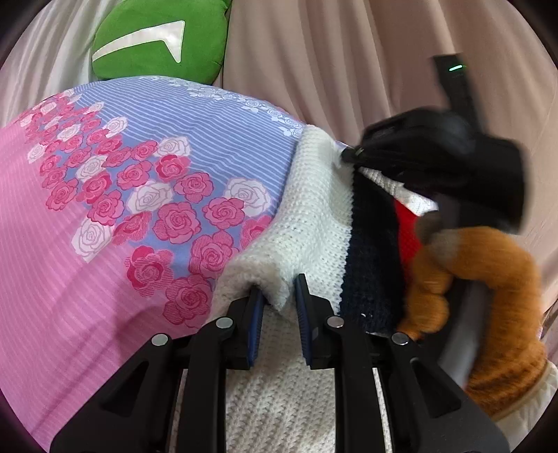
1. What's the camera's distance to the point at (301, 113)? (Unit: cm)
That's 42.0 cm.
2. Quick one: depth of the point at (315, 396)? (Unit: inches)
3.2 in, roughly.
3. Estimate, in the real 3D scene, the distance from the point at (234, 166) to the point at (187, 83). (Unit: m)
About 0.232 m apart.
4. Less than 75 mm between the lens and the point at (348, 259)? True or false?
false
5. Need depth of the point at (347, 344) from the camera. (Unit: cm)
It's roughly 6.2 cm from the lens.
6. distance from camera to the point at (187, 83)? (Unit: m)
Somewhere near 0.275 m.
